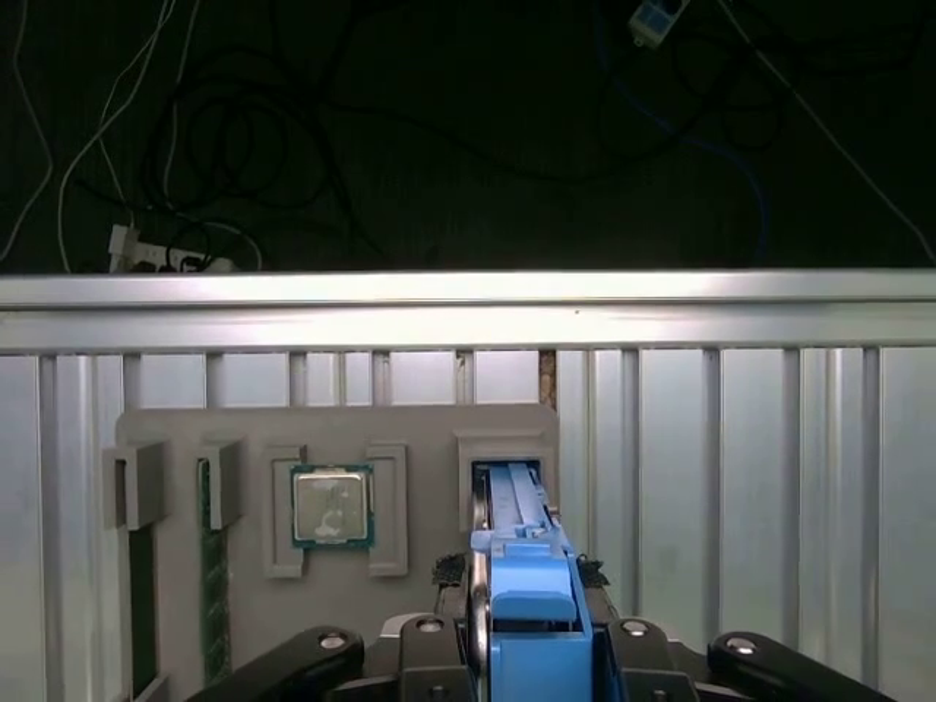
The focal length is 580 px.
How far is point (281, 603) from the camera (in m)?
0.266
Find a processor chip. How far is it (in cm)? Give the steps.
Location: (332, 515)
Opposite edges: (330, 466), (333, 545)
Apparent span = √((333 - 330)² + (545 - 466)²) = 79 px
Real span ≈ 3.5 cm
Distance from the camera = focal length · real span / apparent span = 580 · 3.5 / 79 = 25.7 cm
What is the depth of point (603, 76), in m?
1.102
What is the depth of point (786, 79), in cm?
110.9
